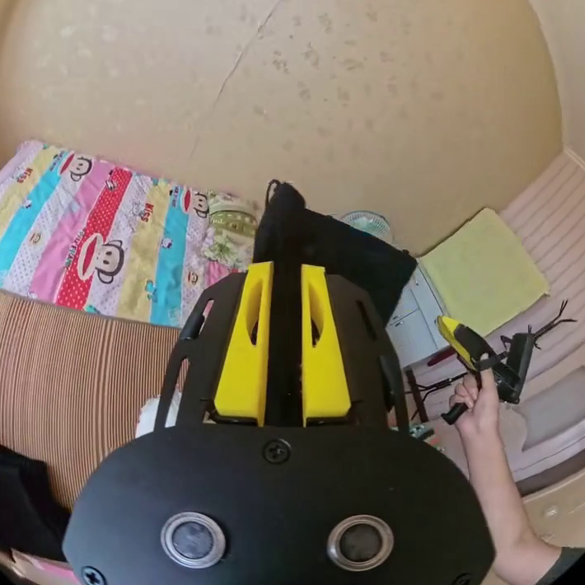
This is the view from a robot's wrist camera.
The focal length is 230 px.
the point at column 193, row 127 distance to camera	67.9 centimetres
the point at column 211, row 276 z distance from camera	76.8 centimetres
nearest to cam (the point at column 392, row 215|the point at column 424, row 259)	the point at column 392, row 215
the point at column 211, row 276 to the point at column 97, row 264 dist	37.4 centimetres
distance from camera to the point at column 183, row 209	80.8 centimetres
depth to the point at column 97, row 264	51.9 centimetres
distance from camera to the point at column 160, row 230	70.6 centimetres
